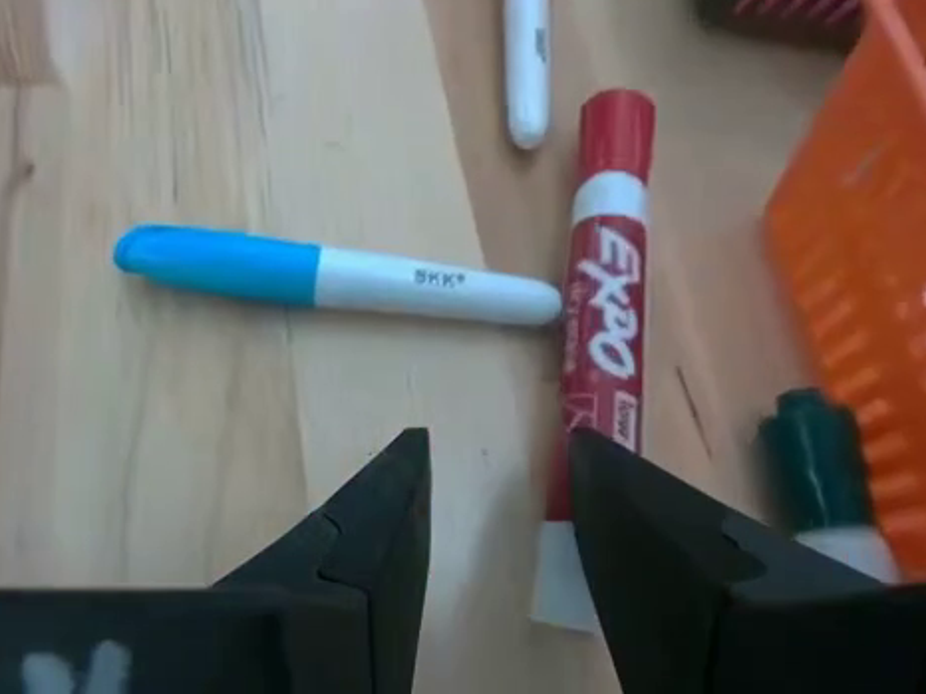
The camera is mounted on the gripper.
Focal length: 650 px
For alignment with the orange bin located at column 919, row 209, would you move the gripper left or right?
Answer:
right
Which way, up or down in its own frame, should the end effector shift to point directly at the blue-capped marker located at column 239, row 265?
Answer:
up
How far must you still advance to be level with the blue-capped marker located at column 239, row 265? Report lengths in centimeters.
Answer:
2.4
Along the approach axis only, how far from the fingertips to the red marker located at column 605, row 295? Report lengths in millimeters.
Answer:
26
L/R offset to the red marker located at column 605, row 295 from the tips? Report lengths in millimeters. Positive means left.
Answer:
-22
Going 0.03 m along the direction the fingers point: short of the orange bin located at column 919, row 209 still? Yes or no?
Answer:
no
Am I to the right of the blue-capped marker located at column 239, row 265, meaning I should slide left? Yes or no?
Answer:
yes
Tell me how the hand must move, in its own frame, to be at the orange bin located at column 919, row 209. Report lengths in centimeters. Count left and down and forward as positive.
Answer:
-7.1, -3.8, 1.3
